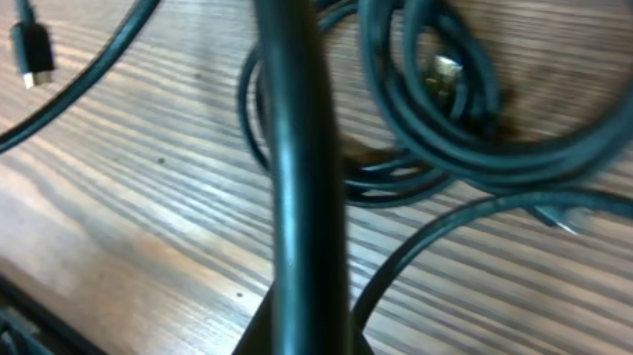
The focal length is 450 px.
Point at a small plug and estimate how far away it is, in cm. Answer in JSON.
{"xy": [31, 40], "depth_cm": 18.7}
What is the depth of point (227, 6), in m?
0.23
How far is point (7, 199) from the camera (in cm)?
37.9
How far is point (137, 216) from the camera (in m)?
0.29
